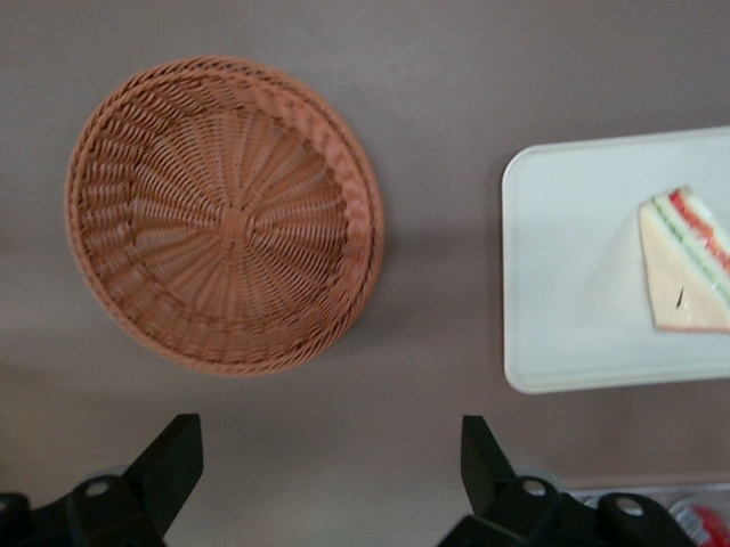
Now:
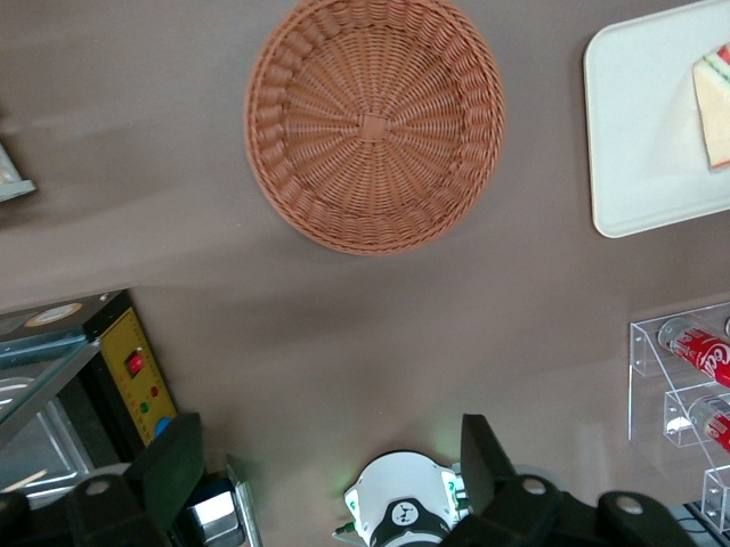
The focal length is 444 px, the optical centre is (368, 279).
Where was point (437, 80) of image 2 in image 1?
[315, 181]
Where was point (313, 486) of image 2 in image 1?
out of view
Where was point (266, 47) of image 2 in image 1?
[94, 117]
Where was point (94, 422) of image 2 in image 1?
out of view
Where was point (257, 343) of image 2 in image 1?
[90, 442]
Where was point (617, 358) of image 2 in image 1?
hidden
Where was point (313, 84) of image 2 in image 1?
[168, 165]
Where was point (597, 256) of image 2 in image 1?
[508, 409]
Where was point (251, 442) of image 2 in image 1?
out of view
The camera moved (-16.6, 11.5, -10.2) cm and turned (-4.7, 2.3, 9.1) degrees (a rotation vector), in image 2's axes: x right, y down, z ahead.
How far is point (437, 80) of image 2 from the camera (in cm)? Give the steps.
Match in image 1: (315, 181)
Lens distortion: small
Without the rotation = (315, 181) rotated by (4.7, -2.3, -9.1) degrees = (277, 153)
Disparity in x = 277 - 437 = -160 px
Pixels from centre = 277 - 368 = -91 px
Depth = (focal length * move right - pixels from centre * move ahead) / disparity = (444 * (-16.6) - (-91) * (-10.2)) / (-160) = (-7370.4 - 928.2) / (-160) = -8298.6 / (-160) = 51.9 cm
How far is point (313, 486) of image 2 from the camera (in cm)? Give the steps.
Match in image 1: out of view, so can't triangulate
Depth by eye ~ 73.6 cm
